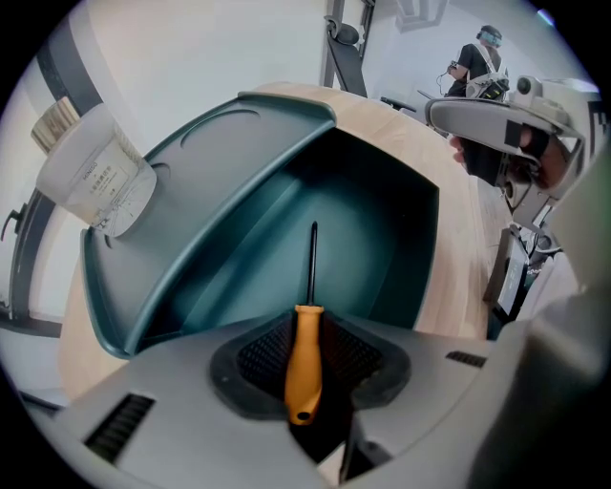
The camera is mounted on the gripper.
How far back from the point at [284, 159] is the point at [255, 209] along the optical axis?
About 1.2 inches further away.
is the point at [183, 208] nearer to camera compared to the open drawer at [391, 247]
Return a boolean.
True
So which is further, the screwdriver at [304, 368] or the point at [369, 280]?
The point at [369, 280] is further away.
